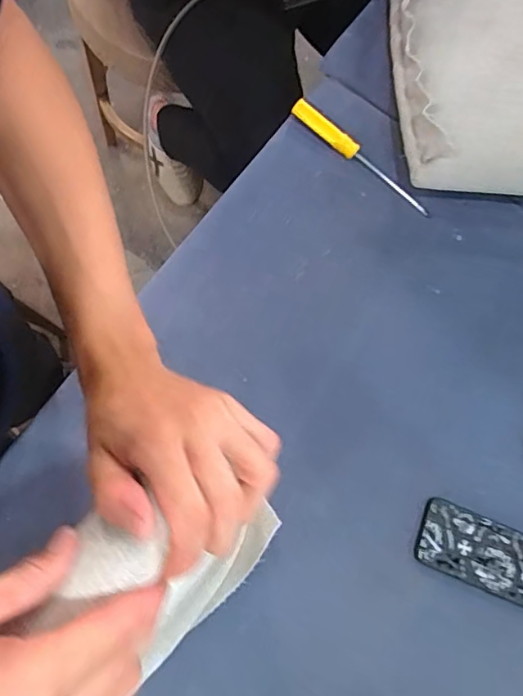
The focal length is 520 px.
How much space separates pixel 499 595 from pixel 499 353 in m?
0.297

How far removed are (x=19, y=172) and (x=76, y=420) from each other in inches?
15.17

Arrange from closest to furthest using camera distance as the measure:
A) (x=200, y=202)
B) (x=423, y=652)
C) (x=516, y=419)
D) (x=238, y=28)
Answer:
(x=423, y=652)
(x=516, y=419)
(x=238, y=28)
(x=200, y=202)

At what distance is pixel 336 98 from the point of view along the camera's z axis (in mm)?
804

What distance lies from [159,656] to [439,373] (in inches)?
19.14

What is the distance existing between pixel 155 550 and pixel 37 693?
0.275ft

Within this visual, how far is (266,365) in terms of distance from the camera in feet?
2.349

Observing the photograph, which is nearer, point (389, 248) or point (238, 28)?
point (389, 248)

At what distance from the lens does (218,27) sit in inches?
33.97

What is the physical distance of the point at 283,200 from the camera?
722 millimetres

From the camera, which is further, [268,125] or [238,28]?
[268,125]

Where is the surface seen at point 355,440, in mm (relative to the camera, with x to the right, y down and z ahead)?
(119, 117, 712)

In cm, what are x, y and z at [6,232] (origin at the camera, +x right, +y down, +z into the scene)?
(-73.5, -33.5, 141.9)

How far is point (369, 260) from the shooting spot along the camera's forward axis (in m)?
0.739

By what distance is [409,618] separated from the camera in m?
0.662

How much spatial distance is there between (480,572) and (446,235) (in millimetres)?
437

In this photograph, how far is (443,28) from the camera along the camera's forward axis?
29.18 inches

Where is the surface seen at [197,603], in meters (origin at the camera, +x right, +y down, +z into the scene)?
(-0.077, 0.292, 0.628)

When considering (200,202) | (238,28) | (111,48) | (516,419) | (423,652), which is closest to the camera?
(423,652)

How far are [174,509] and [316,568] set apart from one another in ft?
1.443

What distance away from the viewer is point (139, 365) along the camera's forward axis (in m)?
0.343

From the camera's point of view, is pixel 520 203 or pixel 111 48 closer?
pixel 520 203

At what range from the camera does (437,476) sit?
28.09 inches
